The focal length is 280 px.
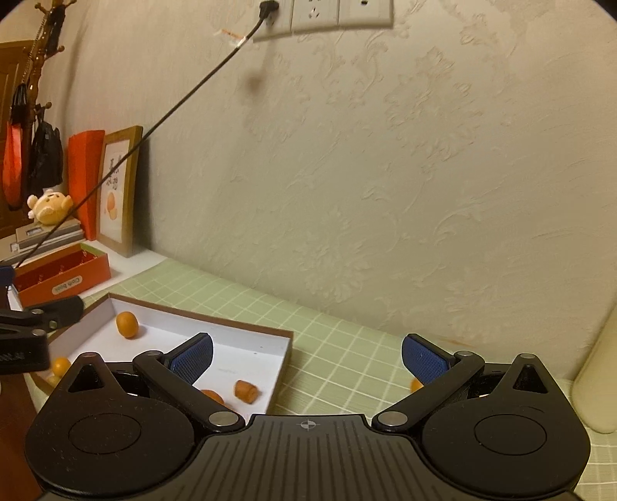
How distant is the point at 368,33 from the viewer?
32.8cm

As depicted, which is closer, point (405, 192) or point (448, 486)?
point (448, 486)

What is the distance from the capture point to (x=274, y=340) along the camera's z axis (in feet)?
1.223

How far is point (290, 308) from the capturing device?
49.5 centimetres

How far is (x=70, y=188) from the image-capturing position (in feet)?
2.457

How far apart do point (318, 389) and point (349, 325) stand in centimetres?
14.7

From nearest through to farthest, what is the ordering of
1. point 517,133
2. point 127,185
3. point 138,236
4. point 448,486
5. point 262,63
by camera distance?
point 448,486
point 517,133
point 262,63
point 127,185
point 138,236

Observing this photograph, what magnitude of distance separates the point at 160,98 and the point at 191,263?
1.418 feet

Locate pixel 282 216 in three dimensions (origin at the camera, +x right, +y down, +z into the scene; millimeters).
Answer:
(-45, -88, 504)

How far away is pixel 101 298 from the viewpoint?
38.5 cm

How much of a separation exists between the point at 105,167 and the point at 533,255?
3.445 feet

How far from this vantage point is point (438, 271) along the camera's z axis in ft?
1.329

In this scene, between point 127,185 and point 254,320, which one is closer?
point 254,320

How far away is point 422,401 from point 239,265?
553 millimetres

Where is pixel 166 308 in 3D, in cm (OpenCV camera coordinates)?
(-21.5, 6.4, 39.5)

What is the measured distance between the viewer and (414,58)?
12.42 inches

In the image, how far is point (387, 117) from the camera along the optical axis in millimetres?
368

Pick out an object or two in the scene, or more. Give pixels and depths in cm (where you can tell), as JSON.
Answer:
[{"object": "cream container", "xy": [595, 370]}, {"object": "shallow white box", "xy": [246, 348], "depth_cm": 38.7}, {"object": "round orange fruit", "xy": [126, 325], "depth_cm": 36.2}]
